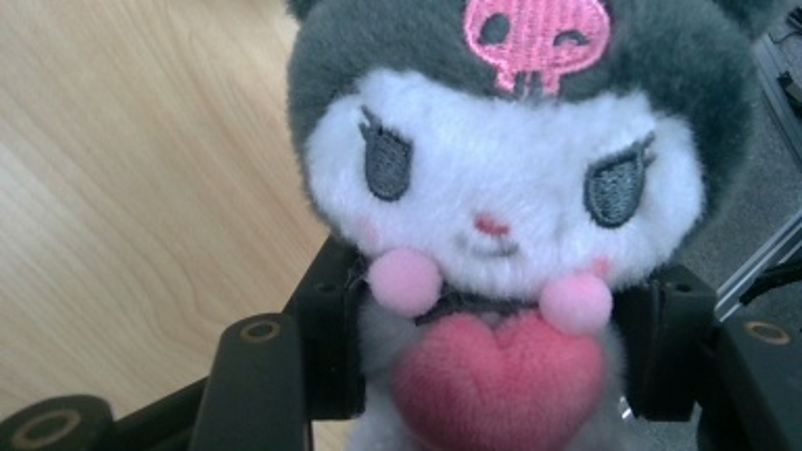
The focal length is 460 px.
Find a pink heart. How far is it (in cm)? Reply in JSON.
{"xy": [496, 389], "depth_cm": 6.7}
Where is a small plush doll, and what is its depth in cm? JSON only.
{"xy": [521, 103], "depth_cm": 6.3}
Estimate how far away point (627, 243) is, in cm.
7.0
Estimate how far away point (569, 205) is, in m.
0.07
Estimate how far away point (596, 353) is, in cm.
7.3
